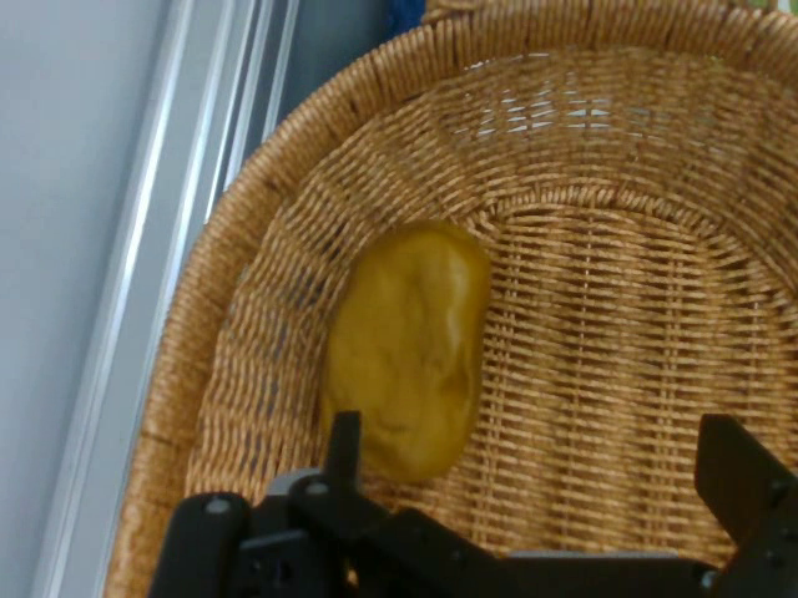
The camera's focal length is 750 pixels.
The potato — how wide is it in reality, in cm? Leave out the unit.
5.2
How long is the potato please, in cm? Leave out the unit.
8.9
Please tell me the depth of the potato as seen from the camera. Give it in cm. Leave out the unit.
24.5
